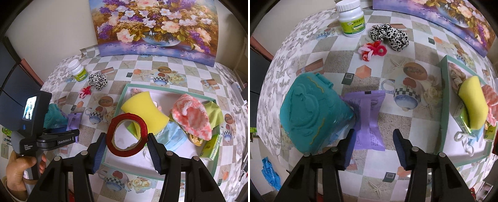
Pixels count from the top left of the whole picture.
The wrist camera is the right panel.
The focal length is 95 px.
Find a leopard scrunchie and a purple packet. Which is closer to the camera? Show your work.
Leopard scrunchie: at (389, 35), depth: about 15.3 cm
Purple packet: at (369, 112), depth: about 12.3 cm
Depths: 12.3 < 15.3
Closer: purple packet
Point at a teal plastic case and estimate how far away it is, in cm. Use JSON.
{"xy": [312, 112], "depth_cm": 7.5}
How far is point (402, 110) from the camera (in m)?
0.160
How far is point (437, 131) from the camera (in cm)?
15.0
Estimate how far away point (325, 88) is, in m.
0.083
